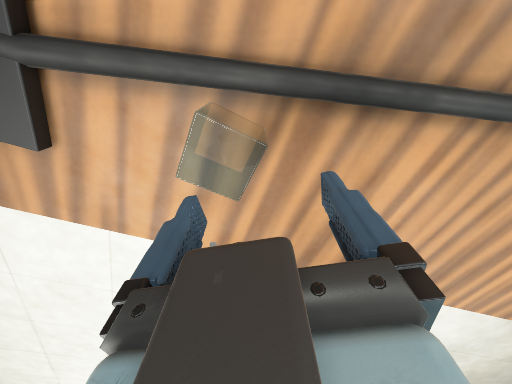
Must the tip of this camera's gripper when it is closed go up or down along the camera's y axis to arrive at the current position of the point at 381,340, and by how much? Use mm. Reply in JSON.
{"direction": "down", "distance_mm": 30}

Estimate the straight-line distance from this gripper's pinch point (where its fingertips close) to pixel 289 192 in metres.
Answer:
0.100

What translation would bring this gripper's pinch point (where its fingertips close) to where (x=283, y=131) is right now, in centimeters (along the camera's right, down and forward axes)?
(2.6, -6.9, 5.3)

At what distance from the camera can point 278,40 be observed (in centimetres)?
17.2

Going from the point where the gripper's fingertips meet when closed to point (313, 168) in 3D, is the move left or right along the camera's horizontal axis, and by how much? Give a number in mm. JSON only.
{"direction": "right", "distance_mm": 64}

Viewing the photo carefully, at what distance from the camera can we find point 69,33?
16.9cm

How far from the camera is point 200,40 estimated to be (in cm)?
17.2

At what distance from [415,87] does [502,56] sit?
0.284 feet

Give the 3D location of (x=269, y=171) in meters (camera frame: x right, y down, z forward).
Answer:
(0.016, -0.024, 0.235)

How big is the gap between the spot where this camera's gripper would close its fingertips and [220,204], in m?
0.112

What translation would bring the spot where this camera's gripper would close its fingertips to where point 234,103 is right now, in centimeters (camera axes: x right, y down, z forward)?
(-2.4, -9.2, 3.9)

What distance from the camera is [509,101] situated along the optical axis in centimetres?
18.0

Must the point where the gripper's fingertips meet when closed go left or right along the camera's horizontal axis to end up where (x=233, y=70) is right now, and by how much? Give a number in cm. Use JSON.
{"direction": "left", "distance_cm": 2.2}

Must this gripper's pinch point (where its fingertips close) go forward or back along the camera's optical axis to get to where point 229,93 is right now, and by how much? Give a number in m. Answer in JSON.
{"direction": "forward", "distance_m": 0.034}

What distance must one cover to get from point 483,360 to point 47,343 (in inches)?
214.53

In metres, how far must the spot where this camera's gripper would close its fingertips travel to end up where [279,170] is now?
0.086

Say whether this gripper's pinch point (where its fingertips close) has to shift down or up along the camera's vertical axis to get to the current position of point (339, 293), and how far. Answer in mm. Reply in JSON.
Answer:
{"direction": "down", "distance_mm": 25}

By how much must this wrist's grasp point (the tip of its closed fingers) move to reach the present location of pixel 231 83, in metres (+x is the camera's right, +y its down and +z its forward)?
(-0.024, -0.098, 0.013)

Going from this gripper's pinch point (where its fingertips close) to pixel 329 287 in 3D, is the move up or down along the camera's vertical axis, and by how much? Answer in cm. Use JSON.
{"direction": "down", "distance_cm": 2.4}

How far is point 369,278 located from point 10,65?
0.948 feet
